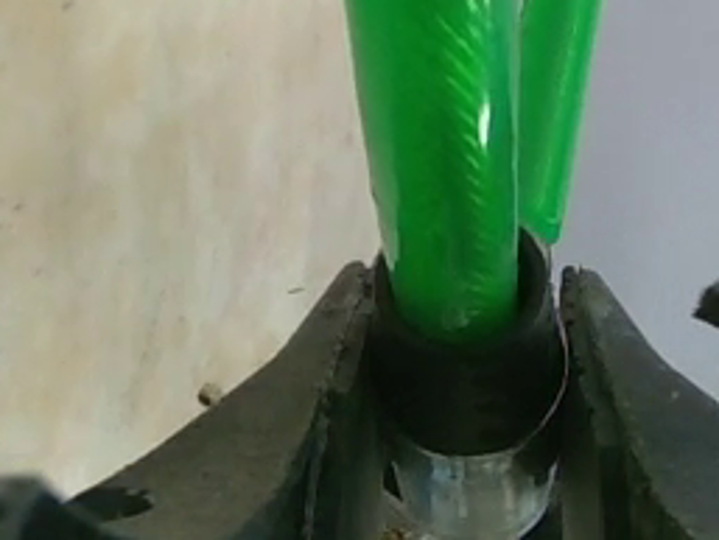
[request] For the log: distance between the spot at pixel <625, 278> and the spot at pixel <552, 353> in m? Number only.
[reply] 0.706
[request] Is it the spot at pixel <644, 401> or the spot at pixel <625, 278> that's closer to the camera?
[reply] spot at pixel <644, 401>
[request] Looking at this photo, what's the depth of the spot at pixel <532, 261> in m? Number only.
[reply] 0.119
